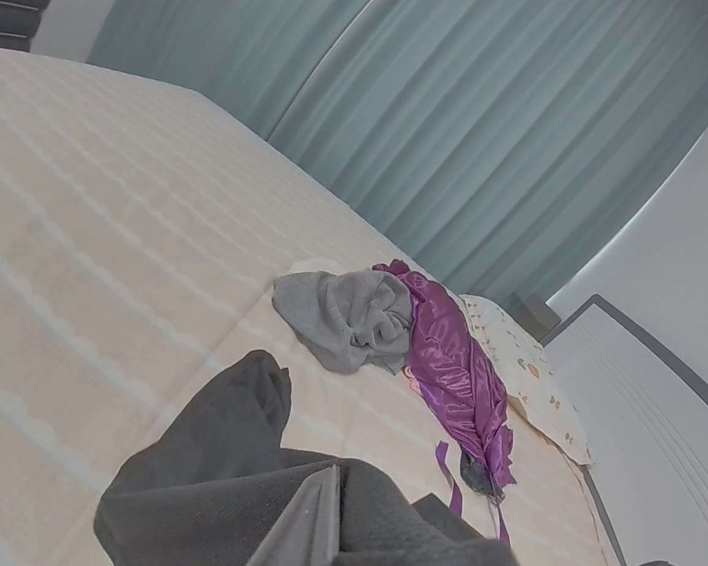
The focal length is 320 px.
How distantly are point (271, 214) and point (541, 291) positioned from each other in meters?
1.51

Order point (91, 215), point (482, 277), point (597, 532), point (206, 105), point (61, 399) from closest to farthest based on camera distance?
point (61, 399)
point (91, 215)
point (597, 532)
point (206, 105)
point (482, 277)

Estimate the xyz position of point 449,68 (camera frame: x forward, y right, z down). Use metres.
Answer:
(1.330, 0.446, -1.013)

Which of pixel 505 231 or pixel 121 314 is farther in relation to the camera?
pixel 505 231

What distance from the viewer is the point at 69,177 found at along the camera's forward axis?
1.066 feet

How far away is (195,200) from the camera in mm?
503

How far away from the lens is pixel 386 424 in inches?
15.11

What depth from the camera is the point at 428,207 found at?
1551mm

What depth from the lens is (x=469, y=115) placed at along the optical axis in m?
1.38

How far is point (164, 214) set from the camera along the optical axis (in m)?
0.41

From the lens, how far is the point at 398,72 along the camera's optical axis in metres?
1.38

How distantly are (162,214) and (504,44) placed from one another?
5.397 ft

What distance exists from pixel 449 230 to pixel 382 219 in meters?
0.34

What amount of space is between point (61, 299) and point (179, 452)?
175 mm

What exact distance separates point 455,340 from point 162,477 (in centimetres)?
46.9

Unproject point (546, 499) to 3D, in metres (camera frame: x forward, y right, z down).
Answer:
(0.492, 0.391, 0.422)

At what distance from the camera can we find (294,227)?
70.4 cm

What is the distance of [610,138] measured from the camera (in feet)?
4.17

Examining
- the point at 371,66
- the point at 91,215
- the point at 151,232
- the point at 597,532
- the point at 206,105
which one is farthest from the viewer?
the point at 371,66

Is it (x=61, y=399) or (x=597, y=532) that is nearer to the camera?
(x=61, y=399)

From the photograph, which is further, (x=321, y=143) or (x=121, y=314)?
(x=321, y=143)

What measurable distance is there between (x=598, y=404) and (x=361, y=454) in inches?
38.50

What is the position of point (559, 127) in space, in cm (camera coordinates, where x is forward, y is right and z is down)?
(131.3, 98.0, -76.7)
